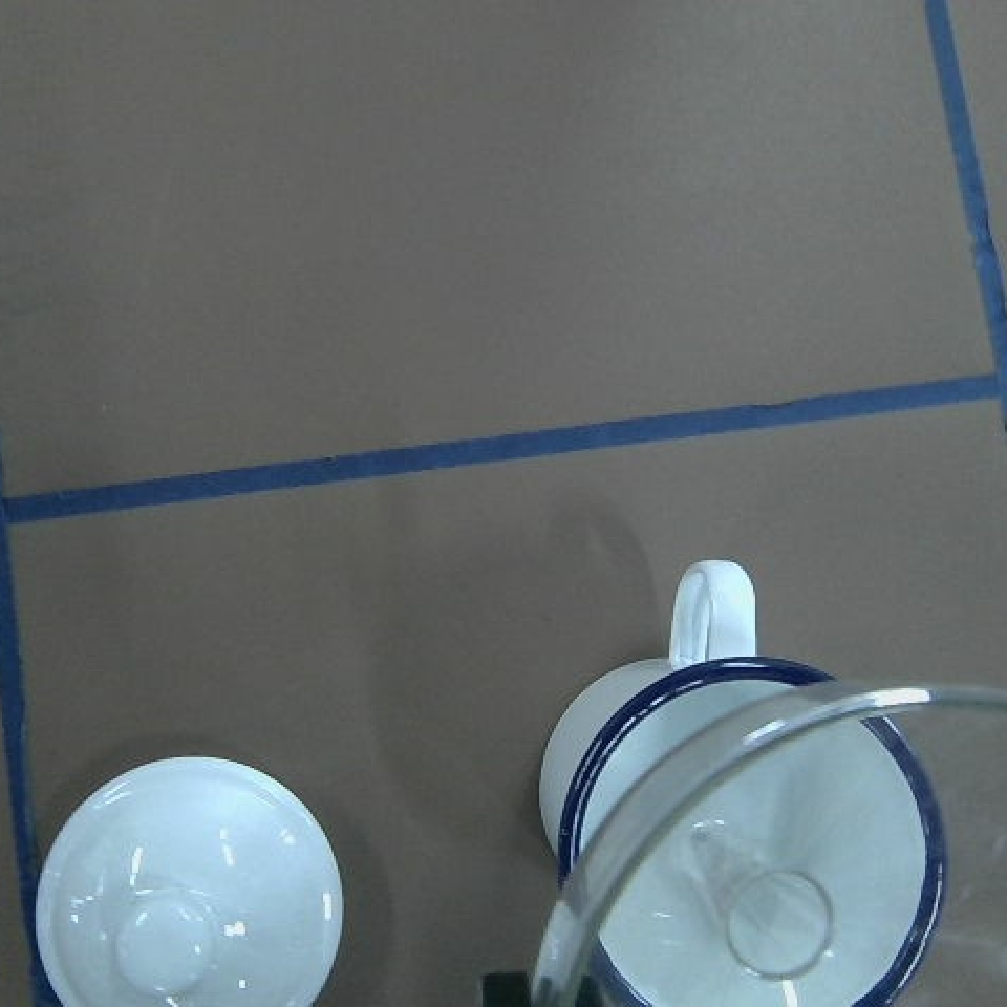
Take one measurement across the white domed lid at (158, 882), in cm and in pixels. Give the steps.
Real size ≈ 10.3 cm
Endpoints: (40, 882), (338, 882)
Apparent size = 338 − 40 = 298 px
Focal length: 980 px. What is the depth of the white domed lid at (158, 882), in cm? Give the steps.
Depth = focal length × real size ÷ apparent size = 980 × 10.3 ÷ 298 = 33.9 cm
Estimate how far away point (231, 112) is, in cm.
38.0
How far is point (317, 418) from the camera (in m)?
0.372
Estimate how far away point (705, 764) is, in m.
0.247
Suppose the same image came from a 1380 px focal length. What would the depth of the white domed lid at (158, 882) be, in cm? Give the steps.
Depth = focal length × real size ÷ apparent size = 1380 × 10.3 ÷ 298 = 47.7 cm
